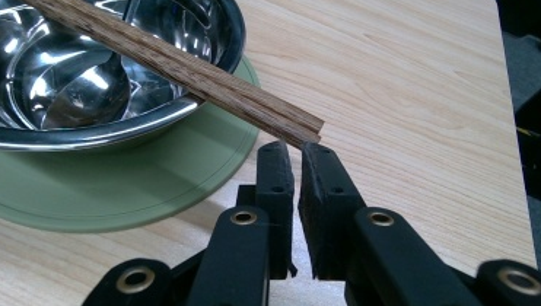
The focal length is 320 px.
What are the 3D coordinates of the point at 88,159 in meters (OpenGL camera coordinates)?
(-0.084, -0.003, -0.144)

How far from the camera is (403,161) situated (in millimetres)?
187

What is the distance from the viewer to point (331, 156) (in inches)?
3.69

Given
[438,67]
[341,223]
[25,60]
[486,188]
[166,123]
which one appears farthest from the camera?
[438,67]

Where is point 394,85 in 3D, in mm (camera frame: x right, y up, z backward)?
(88, 48, -226)

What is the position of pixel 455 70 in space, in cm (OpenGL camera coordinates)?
(14.6, 6.5, -25.0)

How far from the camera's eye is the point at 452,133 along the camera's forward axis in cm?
20.9

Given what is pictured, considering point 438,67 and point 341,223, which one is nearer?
point 341,223

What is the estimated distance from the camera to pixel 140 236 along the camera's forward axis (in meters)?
0.135

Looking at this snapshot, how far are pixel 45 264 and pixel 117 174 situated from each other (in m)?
0.044

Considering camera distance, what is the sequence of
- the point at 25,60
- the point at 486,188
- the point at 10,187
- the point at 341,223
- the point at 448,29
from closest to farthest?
1. the point at 341,223
2. the point at 10,187
3. the point at 25,60
4. the point at 486,188
5. the point at 448,29

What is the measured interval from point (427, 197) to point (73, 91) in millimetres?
192

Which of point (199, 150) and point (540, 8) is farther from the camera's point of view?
point (540, 8)

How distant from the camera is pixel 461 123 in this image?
0.217 metres

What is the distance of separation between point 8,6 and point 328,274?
0.619ft

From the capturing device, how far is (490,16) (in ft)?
1.034

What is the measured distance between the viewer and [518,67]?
50.94 inches

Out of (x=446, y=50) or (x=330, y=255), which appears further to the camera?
(x=446, y=50)

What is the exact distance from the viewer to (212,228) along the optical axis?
14.3 centimetres

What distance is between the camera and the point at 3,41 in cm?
15.0

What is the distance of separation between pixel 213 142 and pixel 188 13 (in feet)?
0.228

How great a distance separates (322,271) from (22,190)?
0.130 meters

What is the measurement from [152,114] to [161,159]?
48 mm
